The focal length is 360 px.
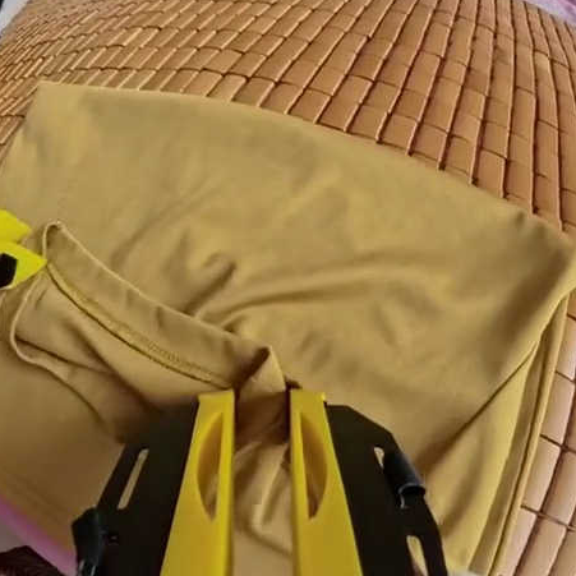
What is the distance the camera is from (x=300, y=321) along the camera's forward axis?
7.76 inches

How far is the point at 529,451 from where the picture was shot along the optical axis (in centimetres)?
15.9

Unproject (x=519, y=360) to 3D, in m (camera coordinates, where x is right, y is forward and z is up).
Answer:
(0.131, 0.177, -0.033)

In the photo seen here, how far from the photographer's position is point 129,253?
22.2 centimetres

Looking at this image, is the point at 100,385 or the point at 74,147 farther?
the point at 74,147

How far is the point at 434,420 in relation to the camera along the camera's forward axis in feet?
0.557

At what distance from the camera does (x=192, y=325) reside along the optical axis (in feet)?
0.615

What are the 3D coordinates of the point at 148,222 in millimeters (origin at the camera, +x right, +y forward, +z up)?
(-91, 231, 47)

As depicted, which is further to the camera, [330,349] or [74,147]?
[74,147]

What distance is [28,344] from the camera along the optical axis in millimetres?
202

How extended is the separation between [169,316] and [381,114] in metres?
0.232

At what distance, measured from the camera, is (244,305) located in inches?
7.83

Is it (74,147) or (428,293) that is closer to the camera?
(428,293)

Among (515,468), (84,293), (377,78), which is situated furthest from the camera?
(377,78)

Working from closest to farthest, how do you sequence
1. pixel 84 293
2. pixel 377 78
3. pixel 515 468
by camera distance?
1. pixel 515 468
2. pixel 84 293
3. pixel 377 78

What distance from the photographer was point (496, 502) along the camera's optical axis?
5.83 inches

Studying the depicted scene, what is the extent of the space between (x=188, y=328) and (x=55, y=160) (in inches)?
8.54

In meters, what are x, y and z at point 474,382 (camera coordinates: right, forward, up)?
(0.102, 0.175, -0.045)

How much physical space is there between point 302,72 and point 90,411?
32.7cm

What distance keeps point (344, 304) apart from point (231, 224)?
0.281ft

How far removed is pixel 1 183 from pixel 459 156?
39.1 cm

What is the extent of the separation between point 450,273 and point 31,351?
0.882 ft

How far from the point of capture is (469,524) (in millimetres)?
140
